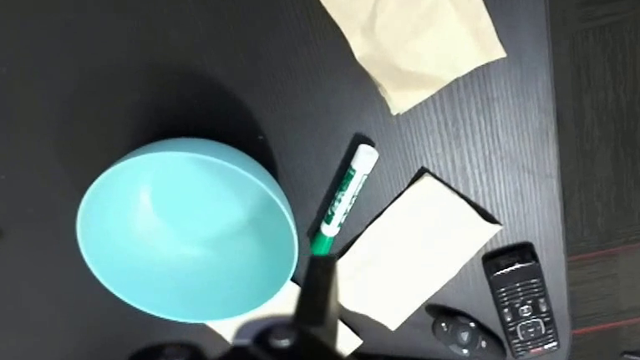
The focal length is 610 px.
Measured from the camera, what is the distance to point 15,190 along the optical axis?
557 mm

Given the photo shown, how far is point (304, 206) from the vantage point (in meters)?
0.562

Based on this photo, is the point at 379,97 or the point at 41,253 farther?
the point at 41,253

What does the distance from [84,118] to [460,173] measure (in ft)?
1.039

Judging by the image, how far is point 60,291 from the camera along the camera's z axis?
2.034 ft

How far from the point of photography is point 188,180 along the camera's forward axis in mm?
544

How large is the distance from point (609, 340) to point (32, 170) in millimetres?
1743

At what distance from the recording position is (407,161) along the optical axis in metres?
0.535

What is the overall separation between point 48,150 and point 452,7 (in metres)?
0.347

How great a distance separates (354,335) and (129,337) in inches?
9.20

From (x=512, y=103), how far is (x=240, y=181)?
0.242 metres

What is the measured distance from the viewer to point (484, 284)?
609 millimetres

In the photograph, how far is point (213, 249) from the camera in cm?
57.7

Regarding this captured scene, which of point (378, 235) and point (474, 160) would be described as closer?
point (474, 160)

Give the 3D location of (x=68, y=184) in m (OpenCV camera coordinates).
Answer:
(-0.214, 0.004, 0.553)

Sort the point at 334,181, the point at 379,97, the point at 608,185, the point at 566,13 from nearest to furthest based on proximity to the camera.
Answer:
the point at 379,97
the point at 334,181
the point at 566,13
the point at 608,185

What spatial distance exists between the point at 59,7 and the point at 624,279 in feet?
5.336

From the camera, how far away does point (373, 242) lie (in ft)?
1.910

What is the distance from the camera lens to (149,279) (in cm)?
54.1

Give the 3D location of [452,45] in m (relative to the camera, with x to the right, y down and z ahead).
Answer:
(0.104, -0.105, 0.476)

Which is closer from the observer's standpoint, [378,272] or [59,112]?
[59,112]

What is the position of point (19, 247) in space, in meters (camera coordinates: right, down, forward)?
(-0.272, 0.063, 0.591)

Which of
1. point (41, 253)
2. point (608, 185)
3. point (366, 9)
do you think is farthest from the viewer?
point (608, 185)
